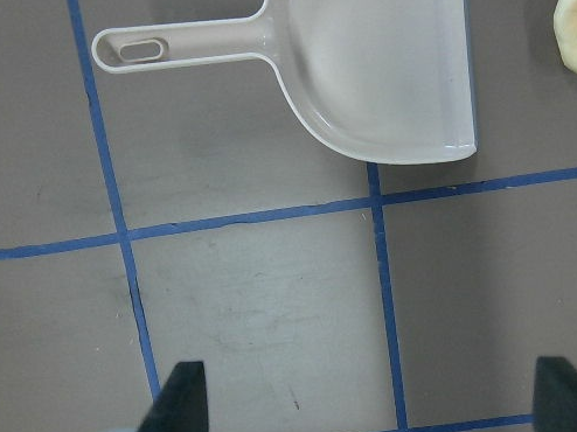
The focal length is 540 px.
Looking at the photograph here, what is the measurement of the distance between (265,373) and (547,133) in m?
0.34

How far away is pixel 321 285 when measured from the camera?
0.51 metres

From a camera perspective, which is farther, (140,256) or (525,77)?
(140,256)

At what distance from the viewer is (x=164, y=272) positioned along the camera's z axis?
1.706 feet

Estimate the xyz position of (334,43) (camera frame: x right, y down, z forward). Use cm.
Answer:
(4.0, -14.8, 46.8)

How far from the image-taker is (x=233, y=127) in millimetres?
500

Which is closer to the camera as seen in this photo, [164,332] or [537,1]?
[537,1]

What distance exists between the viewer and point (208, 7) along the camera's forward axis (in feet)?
1.62

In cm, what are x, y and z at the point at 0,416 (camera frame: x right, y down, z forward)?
(-28.6, 20.0, 55.1)

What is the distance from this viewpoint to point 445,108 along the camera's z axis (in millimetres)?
464

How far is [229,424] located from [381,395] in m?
0.15

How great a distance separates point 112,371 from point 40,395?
0.256 ft

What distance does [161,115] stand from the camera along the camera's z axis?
0.51 meters

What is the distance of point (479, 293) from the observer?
0.49 metres

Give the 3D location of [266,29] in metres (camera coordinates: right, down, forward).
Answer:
(-0.019, -0.165, 0.486)

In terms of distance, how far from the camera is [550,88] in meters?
0.47

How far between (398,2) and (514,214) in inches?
8.38

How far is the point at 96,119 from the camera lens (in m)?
0.51

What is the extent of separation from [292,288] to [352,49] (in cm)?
22.2

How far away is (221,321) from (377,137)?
0.744 feet

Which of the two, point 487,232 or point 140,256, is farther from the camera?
point 140,256
